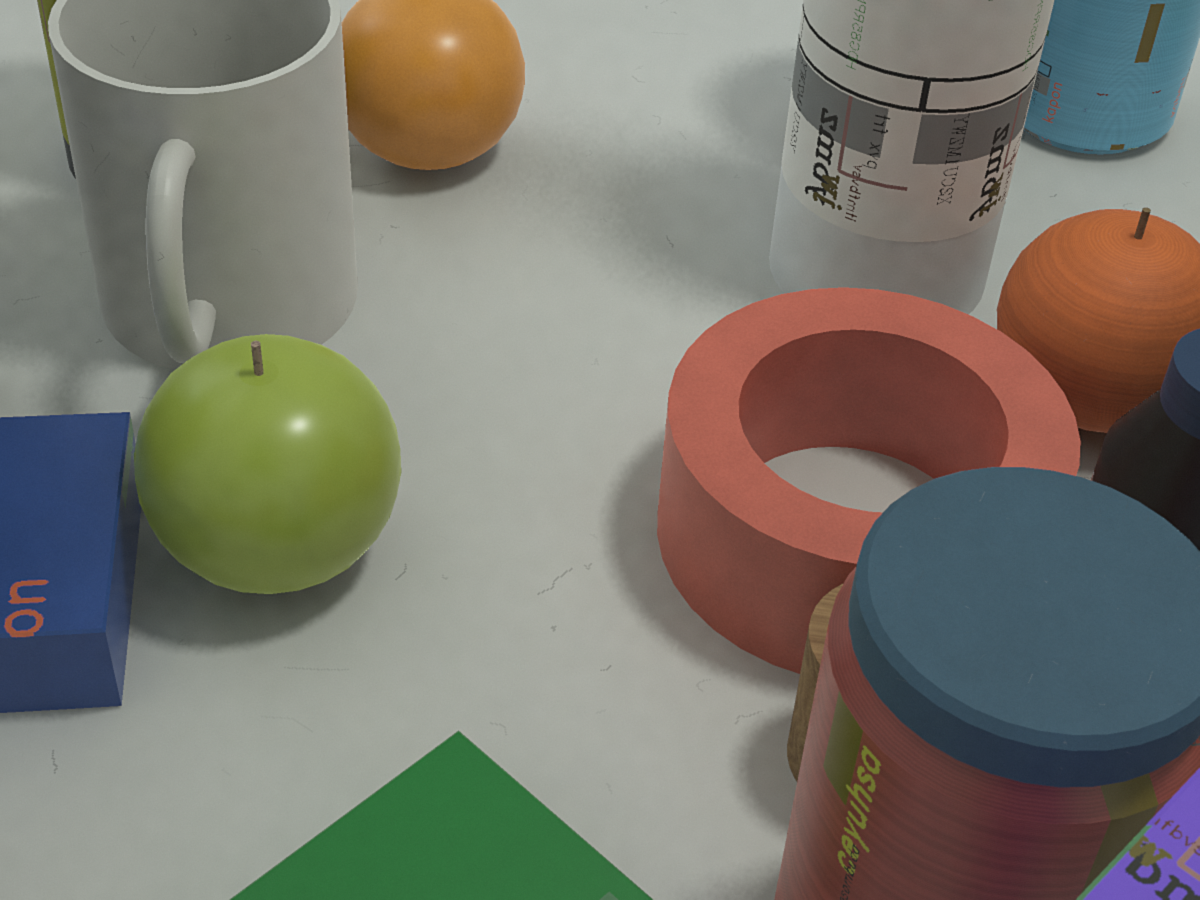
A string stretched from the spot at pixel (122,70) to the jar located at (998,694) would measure 37.8 centimetres.
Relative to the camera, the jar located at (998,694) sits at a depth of 33.3 centimetres.
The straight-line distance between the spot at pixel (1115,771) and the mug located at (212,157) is 32.0 centimetres.
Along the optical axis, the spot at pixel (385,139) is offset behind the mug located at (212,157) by 11.3 centimetres.
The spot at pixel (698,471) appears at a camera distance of 49.5 centimetres.
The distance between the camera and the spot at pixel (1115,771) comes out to 33.3 centimetres.
